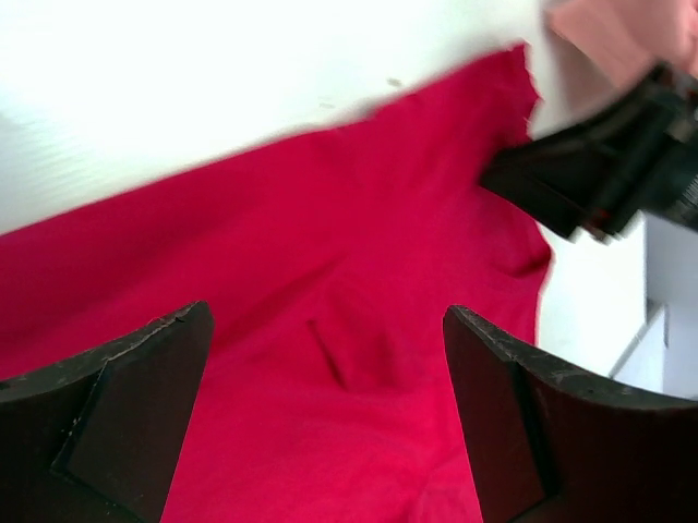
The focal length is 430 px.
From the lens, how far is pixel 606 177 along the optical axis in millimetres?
265

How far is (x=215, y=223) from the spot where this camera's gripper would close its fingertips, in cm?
9.2

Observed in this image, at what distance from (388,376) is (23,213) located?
0.773 ft

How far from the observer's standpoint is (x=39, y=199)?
0.549 feet

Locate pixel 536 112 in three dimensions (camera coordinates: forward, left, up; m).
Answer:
(0.362, -0.166, 0.130)

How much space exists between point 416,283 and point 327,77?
0.494 ft

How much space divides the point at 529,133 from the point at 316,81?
0.210 meters

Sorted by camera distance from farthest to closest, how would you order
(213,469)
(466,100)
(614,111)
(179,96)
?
1. (466,100)
2. (614,111)
3. (213,469)
4. (179,96)

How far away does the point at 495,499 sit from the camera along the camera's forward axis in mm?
100

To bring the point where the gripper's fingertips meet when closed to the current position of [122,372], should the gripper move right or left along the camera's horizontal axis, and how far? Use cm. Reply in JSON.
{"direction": "left", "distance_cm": 4.2}

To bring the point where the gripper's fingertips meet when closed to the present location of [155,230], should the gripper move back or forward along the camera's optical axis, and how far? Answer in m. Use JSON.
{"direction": "forward", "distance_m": 0.045}

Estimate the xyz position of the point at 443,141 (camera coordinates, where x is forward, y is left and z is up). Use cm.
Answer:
(29.8, -7.1, 8.7)

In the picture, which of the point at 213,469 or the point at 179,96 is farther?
the point at 213,469

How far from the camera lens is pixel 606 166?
0.264 metres

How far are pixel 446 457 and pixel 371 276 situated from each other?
0.661 feet

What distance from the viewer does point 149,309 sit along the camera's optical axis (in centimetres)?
20.0

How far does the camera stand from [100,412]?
84mm

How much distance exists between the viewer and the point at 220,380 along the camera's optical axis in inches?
8.99

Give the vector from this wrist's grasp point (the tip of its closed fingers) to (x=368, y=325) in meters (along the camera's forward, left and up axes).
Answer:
(0.137, -0.024, -0.023)

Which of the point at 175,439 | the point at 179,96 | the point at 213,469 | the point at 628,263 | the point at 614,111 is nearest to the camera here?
the point at 175,439

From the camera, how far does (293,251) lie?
241 millimetres

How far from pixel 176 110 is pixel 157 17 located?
38 millimetres

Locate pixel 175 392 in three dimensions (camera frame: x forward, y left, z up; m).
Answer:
(0.120, 0.047, -0.036)

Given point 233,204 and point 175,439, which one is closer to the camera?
point 175,439

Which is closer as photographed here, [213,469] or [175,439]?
[175,439]

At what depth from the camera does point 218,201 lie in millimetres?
210

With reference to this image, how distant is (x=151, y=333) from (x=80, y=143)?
0.352ft
